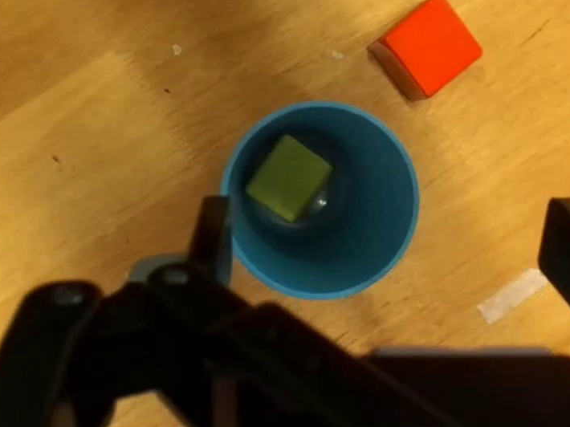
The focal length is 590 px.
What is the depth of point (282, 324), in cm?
9.3
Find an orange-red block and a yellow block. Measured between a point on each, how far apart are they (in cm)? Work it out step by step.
Orange-red block: pixel (432, 47), depth ≈ 30.2 cm
Yellow block: pixel (290, 179), depth ≈ 29.1 cm
Gap in the image plane ≈ 9.9 cm
Depth gap = 30.2 − 29.1 = 1.1 cm
Total distance = √(gap in the image plane² + depth gap²) = √(9.9² + 1.1²) = 10.0 cm
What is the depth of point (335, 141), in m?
0.303
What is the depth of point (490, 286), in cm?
34.2
